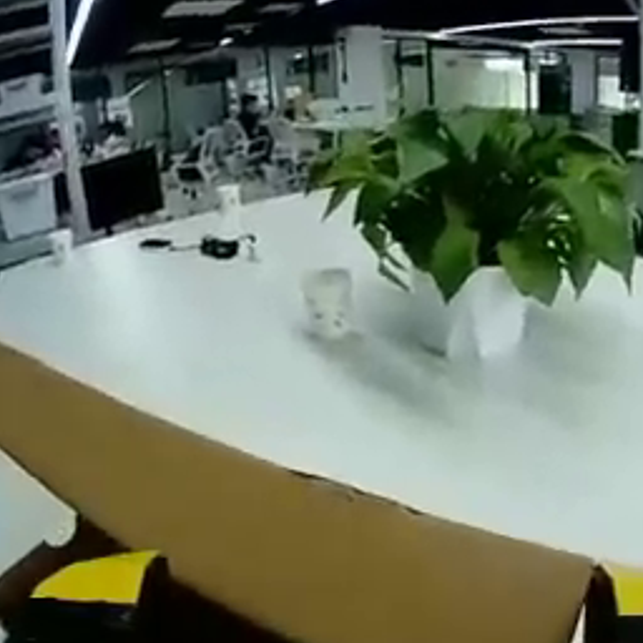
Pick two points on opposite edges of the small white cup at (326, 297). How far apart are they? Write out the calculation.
Physical size ≈ 9.4 cm
Edges: (326, 270), (326, 340)
Size in pixels = 340 - 270 = 70 px
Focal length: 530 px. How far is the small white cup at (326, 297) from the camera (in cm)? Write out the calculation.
Distance = focal length * physical size / size in pixels = 530 * 9.4 / 70 = 71.2 cm
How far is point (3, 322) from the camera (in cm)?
85.2
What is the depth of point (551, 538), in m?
0.374
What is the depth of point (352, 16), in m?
5.832
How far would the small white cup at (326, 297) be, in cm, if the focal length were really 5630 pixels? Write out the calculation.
Distance = focal length * physical size / size in pixels = 5630 * 9.4 / 70 = 756.0 cm
